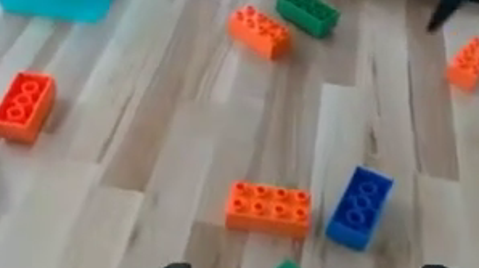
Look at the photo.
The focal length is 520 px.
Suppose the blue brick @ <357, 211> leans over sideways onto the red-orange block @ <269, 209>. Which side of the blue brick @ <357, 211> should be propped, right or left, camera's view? left
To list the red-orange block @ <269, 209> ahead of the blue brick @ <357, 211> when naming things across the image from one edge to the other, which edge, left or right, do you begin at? left
